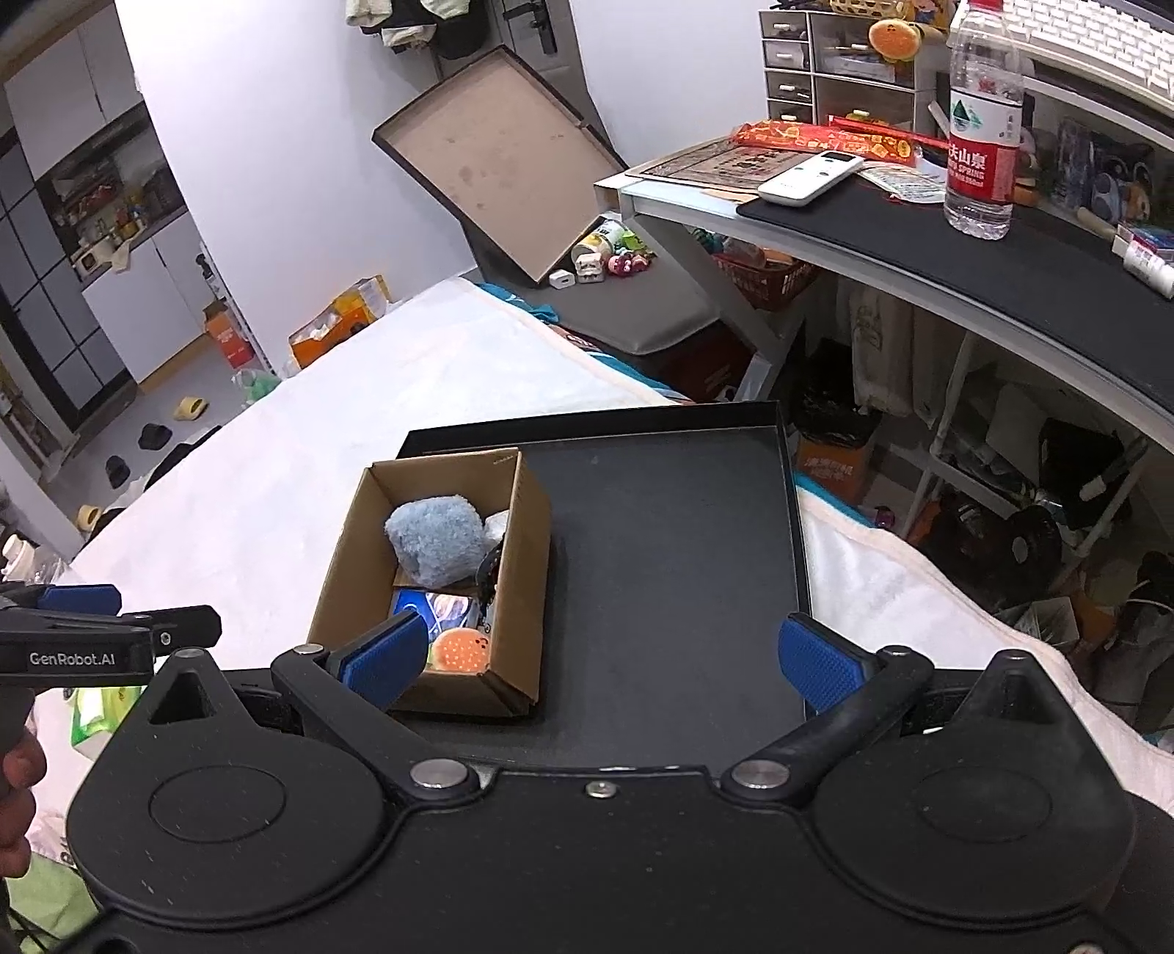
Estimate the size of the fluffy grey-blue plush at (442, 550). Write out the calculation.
Real size ≈ 7.2 cm
Edge pixels: (422, 499), (455, 581)
Apparent size = √((455 - 422)² + (581 - 499)²) = 88 px
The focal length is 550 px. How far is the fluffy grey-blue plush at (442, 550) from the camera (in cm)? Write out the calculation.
Distance = focal length · real size / apparent size = 550 · 7.2 / 88 = 45.0 cm
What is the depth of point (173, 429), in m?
1.705
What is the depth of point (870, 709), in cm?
6.9
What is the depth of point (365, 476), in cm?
44.9
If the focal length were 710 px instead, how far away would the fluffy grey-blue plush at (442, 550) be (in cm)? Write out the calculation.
Distance = focal length · real size / apparent size = 710 · 7.2 / 88 = 58.1 cm
